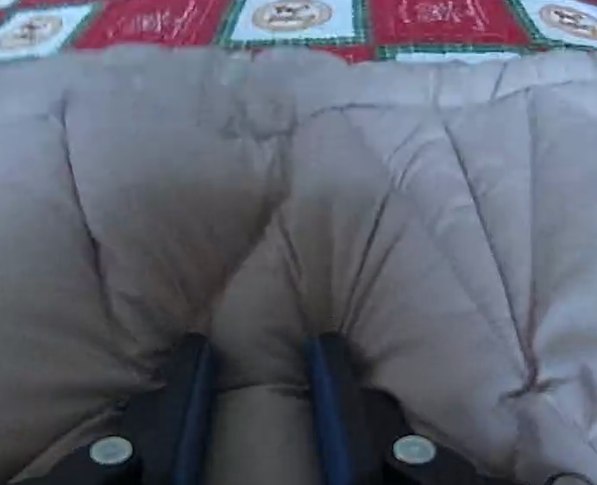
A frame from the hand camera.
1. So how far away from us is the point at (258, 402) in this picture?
Around 10.9 cm
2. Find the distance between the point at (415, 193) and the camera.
Around 13.4 cm
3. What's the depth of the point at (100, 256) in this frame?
Around 11.6 cm
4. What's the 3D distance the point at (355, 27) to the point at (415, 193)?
Around 18.7 cm
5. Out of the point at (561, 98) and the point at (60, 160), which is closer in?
The point at (60, 160)
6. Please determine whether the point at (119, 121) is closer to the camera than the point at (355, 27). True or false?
True
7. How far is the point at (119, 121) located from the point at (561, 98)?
Around 14.8 cm
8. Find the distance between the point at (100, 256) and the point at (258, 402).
Around 4.9 cm
